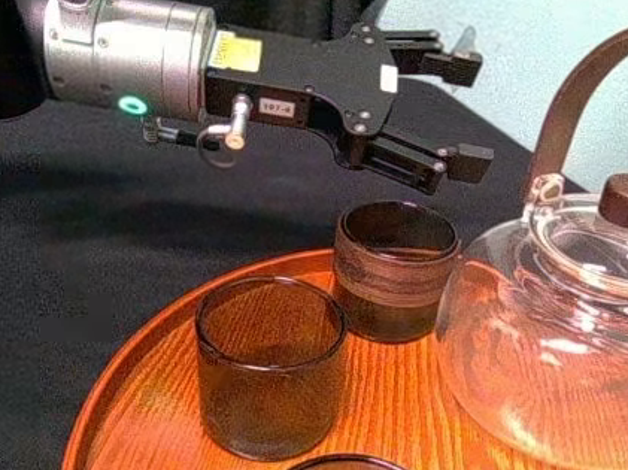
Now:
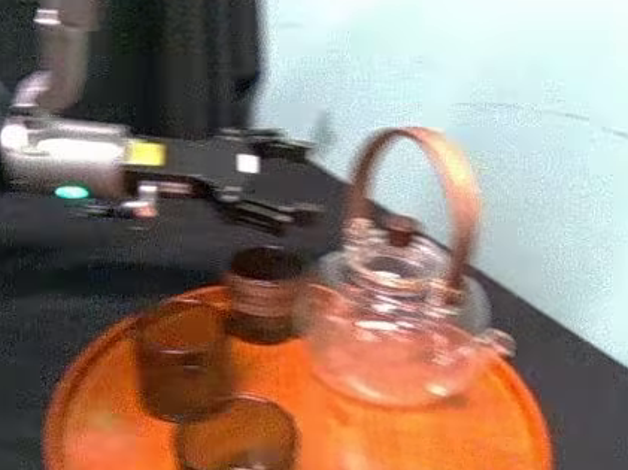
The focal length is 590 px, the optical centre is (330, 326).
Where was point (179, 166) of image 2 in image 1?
[285, 76]
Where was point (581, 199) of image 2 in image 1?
out of view
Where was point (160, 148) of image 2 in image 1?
[258, 47]
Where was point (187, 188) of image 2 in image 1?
[295, 110]
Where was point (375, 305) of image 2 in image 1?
[563, 311]
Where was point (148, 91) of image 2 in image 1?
[252, 0]
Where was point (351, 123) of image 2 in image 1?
[498, 44]
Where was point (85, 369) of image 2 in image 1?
[134, 357]
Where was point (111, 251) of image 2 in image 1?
[189, 189]
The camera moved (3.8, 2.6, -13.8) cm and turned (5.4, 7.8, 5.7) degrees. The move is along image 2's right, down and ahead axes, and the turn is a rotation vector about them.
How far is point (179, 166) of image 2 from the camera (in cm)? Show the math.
Match in image 1: (285, 76)
Lens distortion: small
Corrected for the turn = (285, 76) rotated by (-5.4, -7.8, -5.7) degrees = (184, 144)
Parallax in y = 144 − 166 = -22 px
Pixels from centre = 144 − 326 = -182 px
Depth = (focal length × move down − pixels from centre × move ahead) / parallax = (590 × 2.6 − (-182) × (-13.8)) / (-22) = (1534 − 2511.6) / (-22) = -977.6 / (-22) = 44.4 cm
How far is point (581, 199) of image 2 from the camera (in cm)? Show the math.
Match in image 1: out of view, so can't triangulate
Depth ≈ 53.4 cm
